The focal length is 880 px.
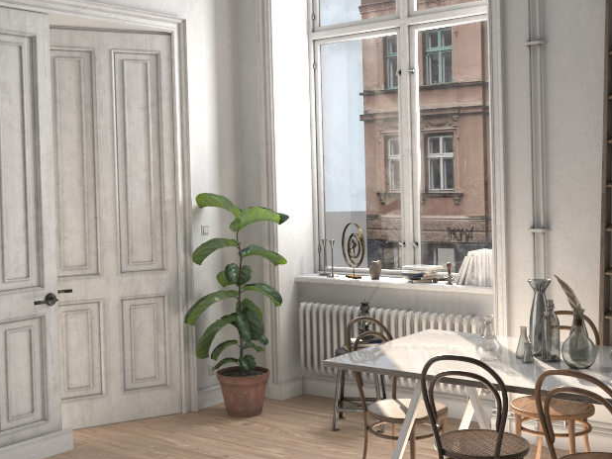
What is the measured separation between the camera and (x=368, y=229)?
691 cm

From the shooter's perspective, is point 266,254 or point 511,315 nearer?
point 511,315

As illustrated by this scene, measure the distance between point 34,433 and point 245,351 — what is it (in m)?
2.01

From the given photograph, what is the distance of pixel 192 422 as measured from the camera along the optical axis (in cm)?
627

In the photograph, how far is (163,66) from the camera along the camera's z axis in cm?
636

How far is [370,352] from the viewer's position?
470 centimetres

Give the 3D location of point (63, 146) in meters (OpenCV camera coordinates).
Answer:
(-1.69, -0.58, 6.04)

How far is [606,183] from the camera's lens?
5183 millimetres

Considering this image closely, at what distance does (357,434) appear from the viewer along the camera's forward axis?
19.4 ft

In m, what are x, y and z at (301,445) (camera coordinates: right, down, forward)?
(-0.03, 1.39, 5.69)

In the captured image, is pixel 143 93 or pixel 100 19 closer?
pixel 100 19

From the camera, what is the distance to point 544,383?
394cm

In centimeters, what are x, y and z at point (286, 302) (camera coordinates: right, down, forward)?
(-15, 57, 691)

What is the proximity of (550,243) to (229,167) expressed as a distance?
259 cm

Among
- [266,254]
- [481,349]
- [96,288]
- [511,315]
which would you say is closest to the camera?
[481,349]

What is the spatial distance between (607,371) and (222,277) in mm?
3234

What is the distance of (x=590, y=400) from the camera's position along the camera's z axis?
146 inches

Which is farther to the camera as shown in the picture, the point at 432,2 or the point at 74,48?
the point at 432,2

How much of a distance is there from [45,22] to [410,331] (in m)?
3.25

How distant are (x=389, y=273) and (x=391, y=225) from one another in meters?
0.37

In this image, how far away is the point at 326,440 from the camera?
5.79 meters

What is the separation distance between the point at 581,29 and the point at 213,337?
3303 millimetres

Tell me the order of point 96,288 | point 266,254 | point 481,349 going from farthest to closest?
point 266,254 → point 96,288 → point 481,349
